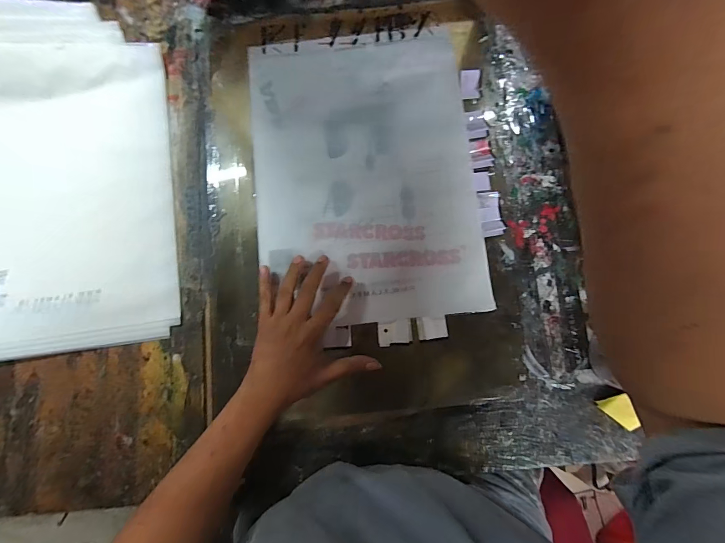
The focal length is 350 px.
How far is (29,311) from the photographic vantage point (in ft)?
1.467

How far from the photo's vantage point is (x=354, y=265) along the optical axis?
1.523 ft

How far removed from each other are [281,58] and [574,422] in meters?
0.637

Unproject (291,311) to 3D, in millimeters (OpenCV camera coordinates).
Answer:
(-85, 47, 416)

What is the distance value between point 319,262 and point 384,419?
0.215m

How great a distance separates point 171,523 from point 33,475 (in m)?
0.246

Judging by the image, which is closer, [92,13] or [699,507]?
[699,507]

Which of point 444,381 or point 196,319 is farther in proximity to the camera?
point 444,381

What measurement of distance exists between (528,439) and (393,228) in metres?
0.312

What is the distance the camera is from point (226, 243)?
0.474m

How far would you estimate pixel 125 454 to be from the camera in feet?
1.427

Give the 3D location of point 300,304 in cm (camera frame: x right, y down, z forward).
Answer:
(-7.5, 4.0, 42.2)

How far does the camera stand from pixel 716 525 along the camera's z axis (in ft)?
0.504

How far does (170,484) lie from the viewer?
0.351 metres

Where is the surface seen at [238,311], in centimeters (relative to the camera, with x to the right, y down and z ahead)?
(-16.3, 5.2, 46.0)

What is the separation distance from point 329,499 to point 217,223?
36.2 centimetres

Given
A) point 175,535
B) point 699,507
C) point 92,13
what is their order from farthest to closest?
point 92,13 → point 175,535 → point 699,507

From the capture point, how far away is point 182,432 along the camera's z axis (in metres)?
0.436

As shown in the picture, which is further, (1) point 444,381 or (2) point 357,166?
(1) point 444,381

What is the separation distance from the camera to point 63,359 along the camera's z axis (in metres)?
0.452

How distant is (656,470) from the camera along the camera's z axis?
0.183 m

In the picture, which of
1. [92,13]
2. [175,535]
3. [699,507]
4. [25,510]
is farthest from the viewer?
[92,13]

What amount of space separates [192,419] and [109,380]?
0.121 meters
